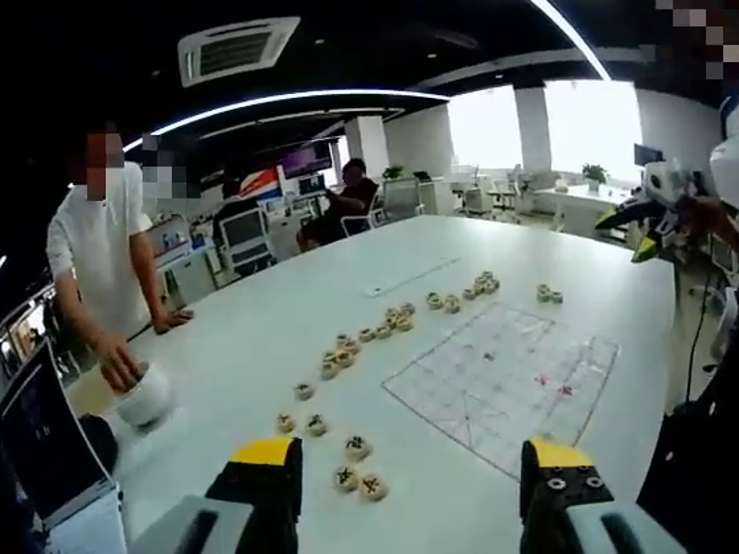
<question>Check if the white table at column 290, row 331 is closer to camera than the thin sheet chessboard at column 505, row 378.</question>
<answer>No.</answer>
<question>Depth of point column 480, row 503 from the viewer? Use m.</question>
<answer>0.171</answer>
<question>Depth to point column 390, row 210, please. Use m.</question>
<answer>3.198</answer>
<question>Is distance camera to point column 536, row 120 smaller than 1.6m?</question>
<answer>No.</answer>
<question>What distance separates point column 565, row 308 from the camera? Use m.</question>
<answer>0.413</answer>
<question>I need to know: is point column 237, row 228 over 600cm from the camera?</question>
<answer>No.</answer>
